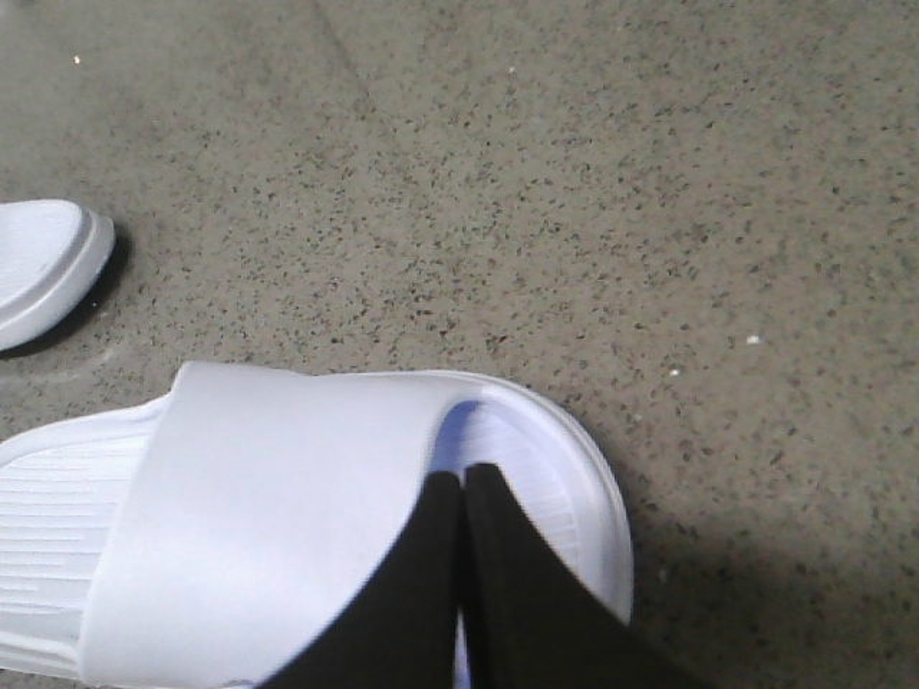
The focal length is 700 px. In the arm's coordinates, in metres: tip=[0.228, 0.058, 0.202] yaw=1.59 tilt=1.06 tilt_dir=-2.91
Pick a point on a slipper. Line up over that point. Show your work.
Slipper: at (55, 243)
Going straight down, the gripper lands at: (590, 642)
Gap right in the image ≈ -0.209 m
Gap up in the image ≈ 0.185 m
Image right, in the arm's axes = (cos(yaw), sin(yaw)) = (cos(1.59), sin(1.59)) = (-0.019, 1.000)
Image up, in the arm's axes = (-sin(yaw), cos(yaw)) = (-1.000, -0.019)
Move = gap right · image right + gap up · image up = -0.209 · (-0.019, 1.000) + 0.185 · (-1.000, -0.019) = (-0.181, -0.213) m
Goal = tip + move = (0.228, 0.058) + (-0.181, -0.213) = (0.047, -0.155) m
Length of the move = √((-0.181)² + (-0.213)²) = 0.280 m
Lined up before moving (within 0.02 m)? 0.280 ≥ 0.02, so no
